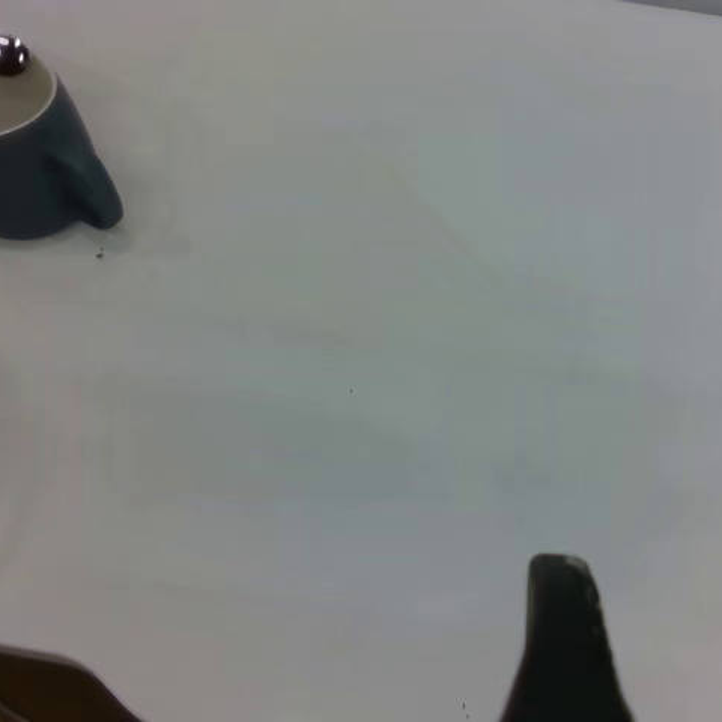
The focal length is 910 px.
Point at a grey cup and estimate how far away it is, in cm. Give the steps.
Position in the image: (3, 173)
Opposite edges: (30, 66), (30, 236)
Span in the image = 236 − 66 = 170 px
Real span ≈ 10.1 cm
Depth = focal length × real span ÷ span in the image = 910 × 10.1 ÷ 170 = 54.1 cm
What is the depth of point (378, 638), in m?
0.464
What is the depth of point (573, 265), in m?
0.595
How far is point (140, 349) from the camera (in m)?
0.546
